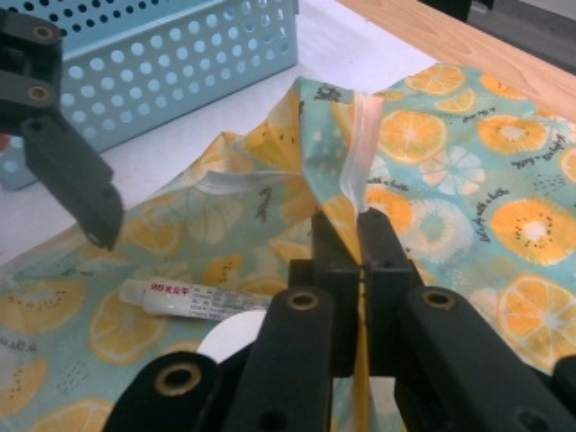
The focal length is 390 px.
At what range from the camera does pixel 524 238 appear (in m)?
0.222

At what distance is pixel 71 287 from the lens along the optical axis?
25.0 centimetres

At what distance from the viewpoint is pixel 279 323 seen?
6.5cm

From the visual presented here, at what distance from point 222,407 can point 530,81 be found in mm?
395

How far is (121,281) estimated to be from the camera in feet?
0.803

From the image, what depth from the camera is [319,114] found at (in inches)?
4.29

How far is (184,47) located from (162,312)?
0.199 meters

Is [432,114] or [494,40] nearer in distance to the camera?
[432,114]

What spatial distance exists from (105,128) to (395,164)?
0.739 feet

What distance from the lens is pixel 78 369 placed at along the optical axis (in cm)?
21.5

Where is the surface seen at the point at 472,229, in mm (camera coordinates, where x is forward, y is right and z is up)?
(231, 112, -8)

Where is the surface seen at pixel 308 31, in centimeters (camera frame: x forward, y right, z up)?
(40.4, 2.2, 19.2)

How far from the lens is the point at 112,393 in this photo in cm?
20.6

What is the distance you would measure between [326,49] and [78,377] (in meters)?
0.335

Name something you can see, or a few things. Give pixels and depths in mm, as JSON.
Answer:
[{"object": "small tube", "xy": [186, 299], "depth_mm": 219}]

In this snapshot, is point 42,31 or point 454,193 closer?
point 42,31

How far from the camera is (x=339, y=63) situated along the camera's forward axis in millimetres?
364

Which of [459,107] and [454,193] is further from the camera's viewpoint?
[459,107]
